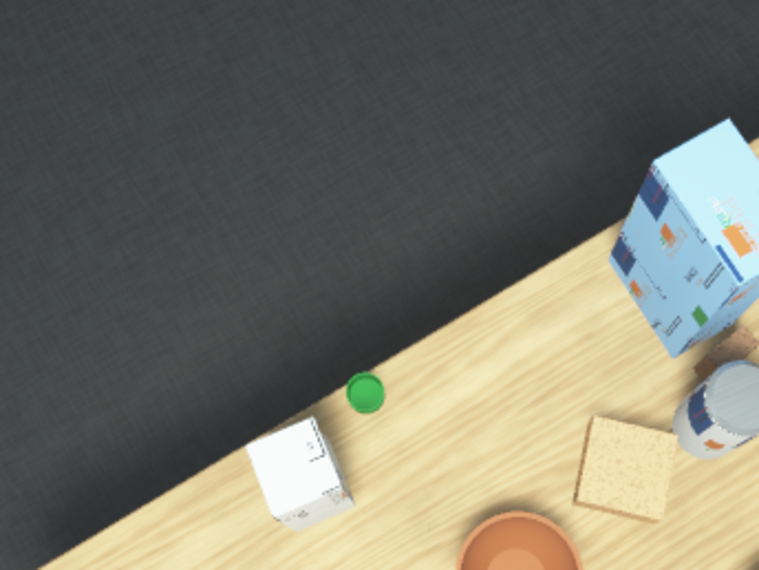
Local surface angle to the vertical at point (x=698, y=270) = 0 degrees
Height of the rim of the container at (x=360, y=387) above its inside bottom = 1.7 centimetres
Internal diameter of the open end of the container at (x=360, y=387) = 2.9 centimetres
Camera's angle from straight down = 16 degrees
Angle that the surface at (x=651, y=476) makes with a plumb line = 90 degrees
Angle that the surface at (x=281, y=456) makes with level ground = 0 degrees
